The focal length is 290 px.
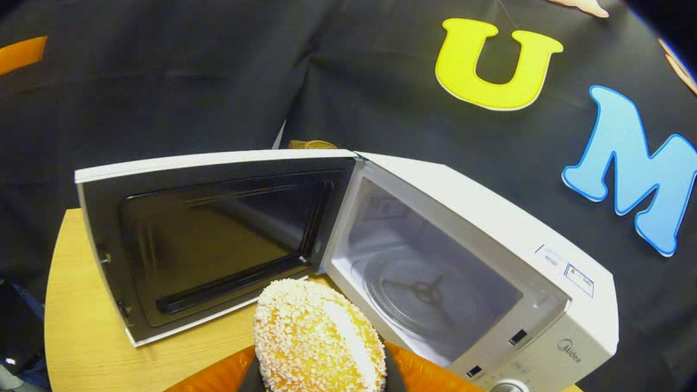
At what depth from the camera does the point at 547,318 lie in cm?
17.7

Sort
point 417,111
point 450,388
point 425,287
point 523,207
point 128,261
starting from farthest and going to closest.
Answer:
1. point 417,111
2. point 523,207
3. point 425,287
4. point 128,261
5. point 450,388

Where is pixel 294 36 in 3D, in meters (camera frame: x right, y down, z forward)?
(-0.182, -0.708, 0.900)

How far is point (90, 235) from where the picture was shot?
0.484 feet

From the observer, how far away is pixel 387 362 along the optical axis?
11.0 cm

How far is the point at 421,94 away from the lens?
723mm

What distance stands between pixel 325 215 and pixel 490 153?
452 mm

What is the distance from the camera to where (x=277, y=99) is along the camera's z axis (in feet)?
3.092

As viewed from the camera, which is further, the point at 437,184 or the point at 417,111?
the point at 417,111

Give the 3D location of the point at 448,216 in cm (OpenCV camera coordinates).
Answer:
(10.8, 2.2, 28.6)

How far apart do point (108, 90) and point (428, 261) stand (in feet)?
4.142

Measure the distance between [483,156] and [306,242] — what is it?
483 millimetres

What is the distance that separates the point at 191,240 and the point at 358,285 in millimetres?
271

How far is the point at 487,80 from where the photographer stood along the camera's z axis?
1.935 feet

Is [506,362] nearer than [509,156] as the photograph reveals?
Yes

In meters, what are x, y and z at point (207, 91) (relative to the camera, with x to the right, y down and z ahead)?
(-0.607, -0.557, 1.053)

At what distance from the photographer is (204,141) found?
3.595 feet

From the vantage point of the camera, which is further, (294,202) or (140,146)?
(140,146)

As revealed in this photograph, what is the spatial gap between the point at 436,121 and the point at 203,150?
0.957 m

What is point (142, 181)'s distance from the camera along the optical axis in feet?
0.576

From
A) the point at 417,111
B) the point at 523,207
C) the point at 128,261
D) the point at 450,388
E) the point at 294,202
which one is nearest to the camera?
the point at 450,388

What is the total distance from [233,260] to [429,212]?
0.246 m

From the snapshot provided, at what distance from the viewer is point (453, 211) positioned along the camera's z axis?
28.1 centimetres
